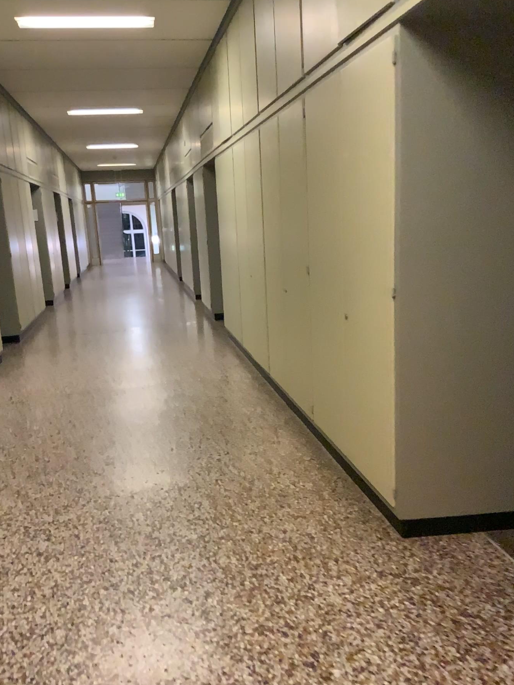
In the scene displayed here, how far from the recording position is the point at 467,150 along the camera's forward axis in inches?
99.2

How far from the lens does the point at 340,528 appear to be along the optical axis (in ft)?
9.82

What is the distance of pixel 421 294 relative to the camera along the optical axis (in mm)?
2636

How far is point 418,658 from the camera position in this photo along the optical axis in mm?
2106

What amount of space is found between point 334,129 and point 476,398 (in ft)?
4.94

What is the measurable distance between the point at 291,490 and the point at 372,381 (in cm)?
88

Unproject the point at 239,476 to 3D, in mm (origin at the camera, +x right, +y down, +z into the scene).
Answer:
(-104, 790, 3636)

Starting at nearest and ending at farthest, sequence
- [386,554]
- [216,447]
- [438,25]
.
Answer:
[438,25], [386,554], [216,447]

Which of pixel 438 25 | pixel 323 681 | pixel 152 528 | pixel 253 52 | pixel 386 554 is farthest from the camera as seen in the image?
pixel 253 52

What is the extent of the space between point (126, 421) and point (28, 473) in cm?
98

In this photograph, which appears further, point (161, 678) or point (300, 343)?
point (300, 343)

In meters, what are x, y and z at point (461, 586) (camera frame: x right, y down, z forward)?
(0.82, 0.98, 2.49)

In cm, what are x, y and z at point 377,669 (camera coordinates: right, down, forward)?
(40, 109, 206)

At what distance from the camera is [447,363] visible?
2676 millimetres

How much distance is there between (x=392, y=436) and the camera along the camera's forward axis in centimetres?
274

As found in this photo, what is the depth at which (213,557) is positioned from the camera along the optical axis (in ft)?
9.19

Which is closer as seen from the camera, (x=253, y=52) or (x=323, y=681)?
(x=323, y=681)

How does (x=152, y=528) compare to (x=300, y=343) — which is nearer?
(x=152, y=528)

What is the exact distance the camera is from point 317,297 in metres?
3.72

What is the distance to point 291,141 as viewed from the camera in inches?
155

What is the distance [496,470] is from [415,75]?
68.1 inches

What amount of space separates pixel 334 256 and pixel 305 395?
1.19 meters

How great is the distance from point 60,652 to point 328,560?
45.6 inches
